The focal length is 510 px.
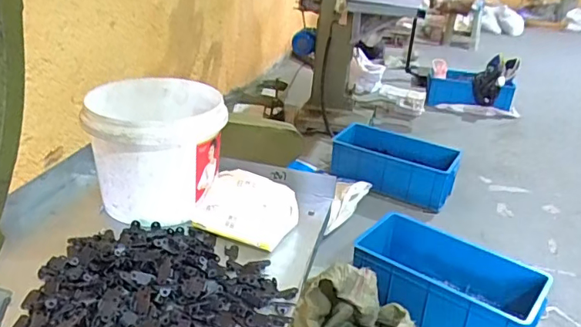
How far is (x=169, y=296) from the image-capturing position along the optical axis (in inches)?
21.80

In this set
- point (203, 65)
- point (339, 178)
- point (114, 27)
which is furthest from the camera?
point (203, 65)

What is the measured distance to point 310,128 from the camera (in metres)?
2.908

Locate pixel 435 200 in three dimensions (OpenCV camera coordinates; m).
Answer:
(0.707, 0.182, 2.476)

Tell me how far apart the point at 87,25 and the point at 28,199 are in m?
1.449

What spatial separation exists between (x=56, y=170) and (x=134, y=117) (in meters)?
0.137

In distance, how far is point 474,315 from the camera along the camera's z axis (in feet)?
5.090

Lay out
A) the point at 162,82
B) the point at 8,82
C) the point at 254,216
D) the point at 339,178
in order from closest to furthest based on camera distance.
the point at 8,82
the point at 254,216
the point at 162,82
the point at 339,178

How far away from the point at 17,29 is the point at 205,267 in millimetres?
395

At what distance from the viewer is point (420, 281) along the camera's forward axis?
166.1cm

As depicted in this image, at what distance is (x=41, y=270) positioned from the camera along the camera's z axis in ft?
1.944

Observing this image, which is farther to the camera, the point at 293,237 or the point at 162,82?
the point at 162,82

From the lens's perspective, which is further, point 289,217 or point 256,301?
point 289,217

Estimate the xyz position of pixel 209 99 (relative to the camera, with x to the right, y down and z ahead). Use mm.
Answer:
(-121, -96, 758)

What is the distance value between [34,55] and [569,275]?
2232 mm

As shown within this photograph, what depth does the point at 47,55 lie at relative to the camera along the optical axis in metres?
1.773

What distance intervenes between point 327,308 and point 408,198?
3.593ft

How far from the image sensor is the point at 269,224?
2.169 ft

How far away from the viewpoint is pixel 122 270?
0.576 meters

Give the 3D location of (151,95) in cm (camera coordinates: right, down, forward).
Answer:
(-21.0, -10.3, 77.0)

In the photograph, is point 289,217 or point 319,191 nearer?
point 289,217

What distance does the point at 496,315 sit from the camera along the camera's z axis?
4.988 ft

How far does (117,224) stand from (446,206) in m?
1.997
